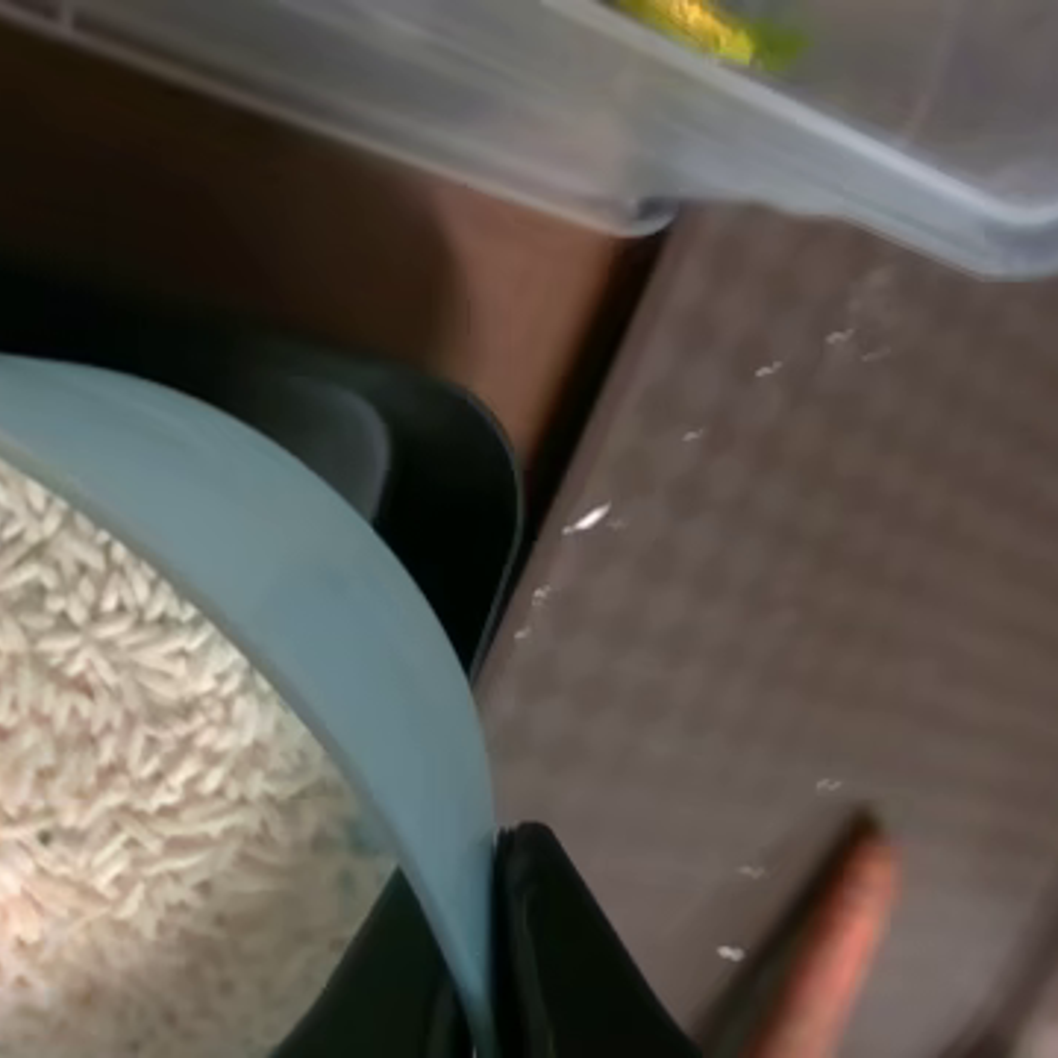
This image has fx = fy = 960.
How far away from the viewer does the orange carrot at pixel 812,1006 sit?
about 27.8 centimetres

